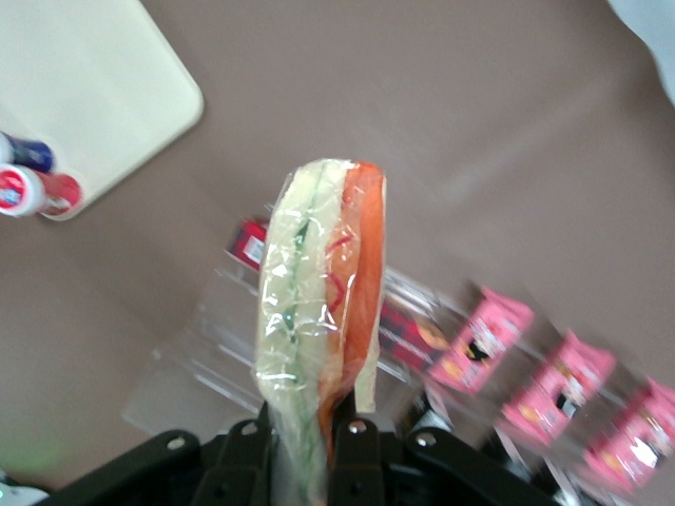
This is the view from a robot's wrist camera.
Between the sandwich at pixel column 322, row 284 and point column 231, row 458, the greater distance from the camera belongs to the sandwich at pixel column 322, row 284.
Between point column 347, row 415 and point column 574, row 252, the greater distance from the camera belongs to point column 574, row 252.
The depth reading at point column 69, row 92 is 51.5 cm.
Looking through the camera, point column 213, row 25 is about 49.7 cm away.
